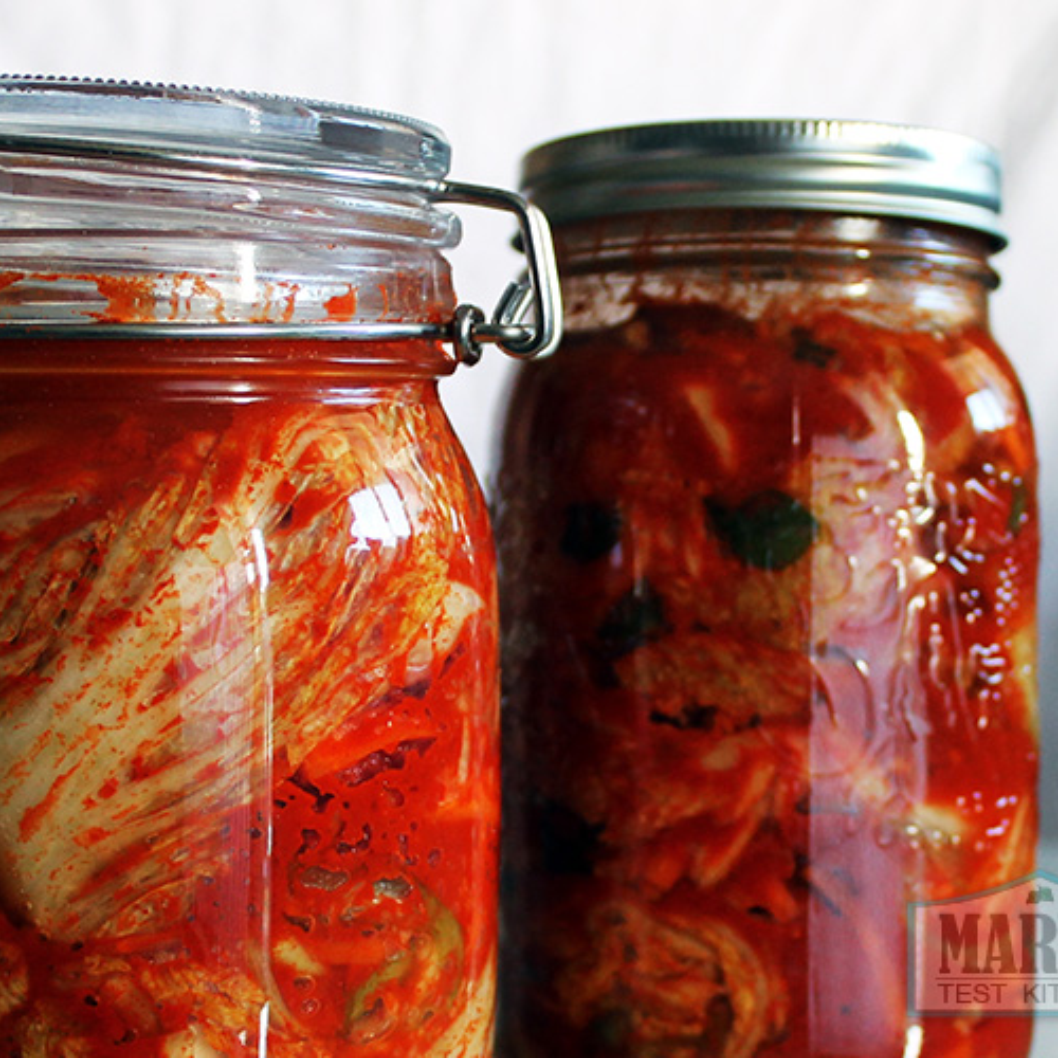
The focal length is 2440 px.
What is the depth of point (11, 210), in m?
0.400
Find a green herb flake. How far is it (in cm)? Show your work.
Position in the image: (764, 527)
Endpoints: (709, 519), (815, 536)
Apparent span = sqrt((815 - 709)^2 + (536 - 519)^2) = 107 px
Actual span: about 1.9 cm
Distance = focal length * actual span / apparent span = 2440 * 1.9 / 107 = 43.3 cm
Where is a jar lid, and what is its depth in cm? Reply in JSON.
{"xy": [119, 157], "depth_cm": 37.7}
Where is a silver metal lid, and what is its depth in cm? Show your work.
Position in the image: (769, 170)
Endpoints: (523, 166), (997, 174)
Apparent span = sqrt((997 - 523)^2 + (174 - 166)^2) = 474 px
Actual span: about 8.7 cm
Distance = focal length * actual span / apparent span = 2440 * 8.7 / 474 = 44.8 cm
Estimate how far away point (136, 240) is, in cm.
38.4
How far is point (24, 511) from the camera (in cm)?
37.2
